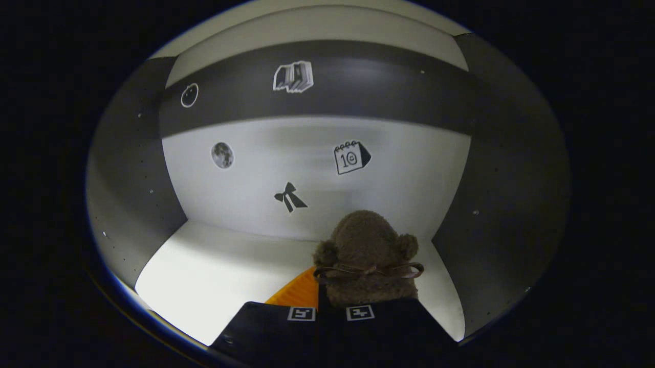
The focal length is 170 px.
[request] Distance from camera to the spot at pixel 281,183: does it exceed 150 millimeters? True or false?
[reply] True.
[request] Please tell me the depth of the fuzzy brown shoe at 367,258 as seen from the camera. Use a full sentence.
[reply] The fuzzy brown shoe at 367,258 sits 103 millimeters from the camera.
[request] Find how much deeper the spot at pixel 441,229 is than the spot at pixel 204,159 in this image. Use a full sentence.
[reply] Compared with the spot at pixel 204,159, the spot at pixel 441,229 is farther from the lens by 33 millimeters.
